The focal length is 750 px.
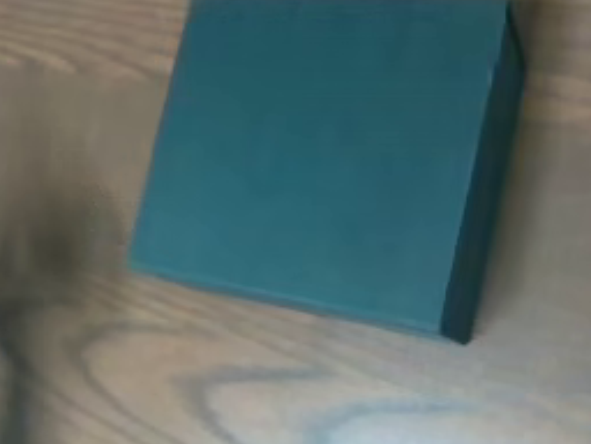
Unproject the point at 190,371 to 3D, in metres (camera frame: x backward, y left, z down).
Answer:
(-0.524, 0.074, 0.106)

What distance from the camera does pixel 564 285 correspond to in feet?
1.429

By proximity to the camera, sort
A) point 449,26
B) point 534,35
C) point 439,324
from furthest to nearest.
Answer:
point 534,35 > point 449,26 > point 439,324

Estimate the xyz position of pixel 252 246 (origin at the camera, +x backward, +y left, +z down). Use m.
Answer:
(-0.432, 0.024, 0.014)

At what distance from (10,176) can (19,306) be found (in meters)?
0.112

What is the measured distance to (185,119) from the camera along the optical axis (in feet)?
1.541

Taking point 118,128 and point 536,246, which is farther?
point 118,128

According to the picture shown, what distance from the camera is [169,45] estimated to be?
1.954 feet

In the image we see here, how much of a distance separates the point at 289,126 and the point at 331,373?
0.161m

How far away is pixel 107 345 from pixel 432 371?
24.8 cm

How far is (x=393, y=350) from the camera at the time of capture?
0.468 m

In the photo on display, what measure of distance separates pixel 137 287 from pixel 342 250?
20.9 centimetres

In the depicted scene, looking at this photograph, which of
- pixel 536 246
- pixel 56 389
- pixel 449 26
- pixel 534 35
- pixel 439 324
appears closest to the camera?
pixel 439 324

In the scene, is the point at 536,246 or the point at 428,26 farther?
the point at 536,246

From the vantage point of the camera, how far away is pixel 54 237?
60.2cm

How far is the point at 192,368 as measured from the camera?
52.4 cm

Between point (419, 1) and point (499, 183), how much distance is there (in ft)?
0.383

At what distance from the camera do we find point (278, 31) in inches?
18.00

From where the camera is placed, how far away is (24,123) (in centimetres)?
64.1

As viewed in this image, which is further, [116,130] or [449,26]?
[116,130]

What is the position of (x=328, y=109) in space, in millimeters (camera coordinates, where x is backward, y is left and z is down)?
(-431, -19, -62)

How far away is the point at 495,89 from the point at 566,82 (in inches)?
3.33

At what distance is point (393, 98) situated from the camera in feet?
1.365
